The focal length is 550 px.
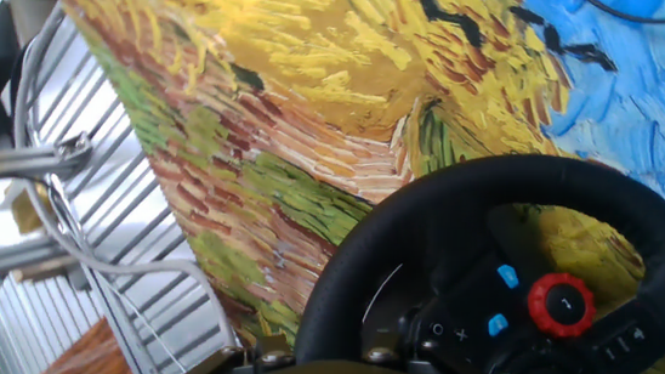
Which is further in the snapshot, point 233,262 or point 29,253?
point 29,253

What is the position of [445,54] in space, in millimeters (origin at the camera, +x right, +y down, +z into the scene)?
(94, -110, 455)

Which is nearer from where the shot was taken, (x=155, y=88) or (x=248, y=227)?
(x=248, y=227)

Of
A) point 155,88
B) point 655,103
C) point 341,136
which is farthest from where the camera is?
point 155,88

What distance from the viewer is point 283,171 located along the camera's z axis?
0.57m

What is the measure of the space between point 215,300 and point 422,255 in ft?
1.25

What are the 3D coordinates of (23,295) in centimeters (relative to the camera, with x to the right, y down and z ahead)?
(-58.4, 20.5, 104.6)

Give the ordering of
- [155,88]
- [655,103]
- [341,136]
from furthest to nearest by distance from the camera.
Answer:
[155,88], [341,136], [655,103]

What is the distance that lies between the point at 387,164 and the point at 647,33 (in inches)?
8.79

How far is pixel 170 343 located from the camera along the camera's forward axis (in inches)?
28.33

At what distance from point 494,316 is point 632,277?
0.17 meters

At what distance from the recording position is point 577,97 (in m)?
0.41

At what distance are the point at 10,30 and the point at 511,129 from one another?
89.4cm

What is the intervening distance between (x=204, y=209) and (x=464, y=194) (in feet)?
1.32

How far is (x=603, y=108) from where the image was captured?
396 millimetres

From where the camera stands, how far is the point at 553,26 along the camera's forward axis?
16.00 inches

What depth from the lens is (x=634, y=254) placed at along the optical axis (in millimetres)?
400

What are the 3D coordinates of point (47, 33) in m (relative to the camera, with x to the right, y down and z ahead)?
(-0.390, -0.210, 0.760)

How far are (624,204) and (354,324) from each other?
16.5cm

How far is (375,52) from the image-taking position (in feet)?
1.61

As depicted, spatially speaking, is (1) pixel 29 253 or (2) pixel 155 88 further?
(1) pixel 29 253

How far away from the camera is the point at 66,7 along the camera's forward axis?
719 millimetres

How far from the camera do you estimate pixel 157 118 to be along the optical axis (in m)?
0.67
